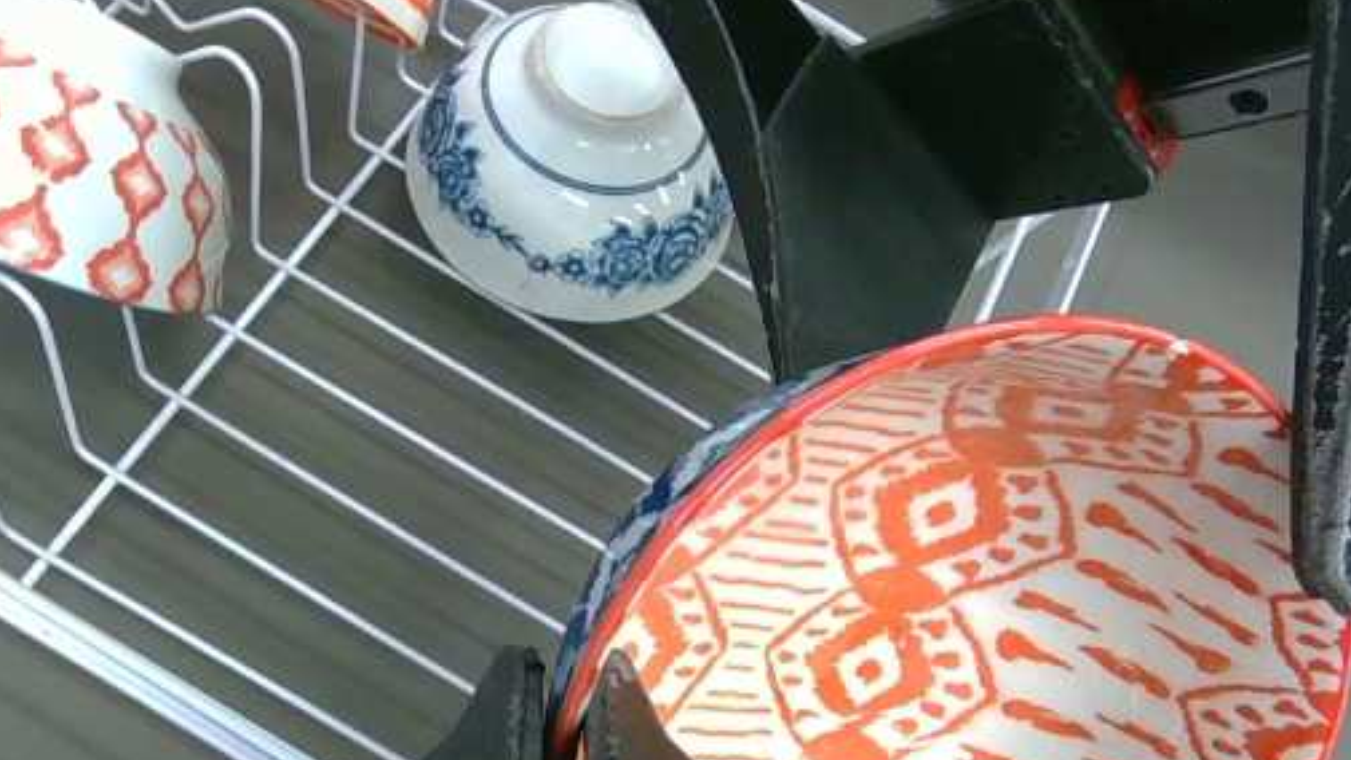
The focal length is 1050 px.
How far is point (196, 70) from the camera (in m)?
0.383
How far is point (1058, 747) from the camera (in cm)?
16.7
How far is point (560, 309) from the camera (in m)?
0.319
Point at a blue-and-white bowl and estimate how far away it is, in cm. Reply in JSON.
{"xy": [565, 183], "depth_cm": 31.1}
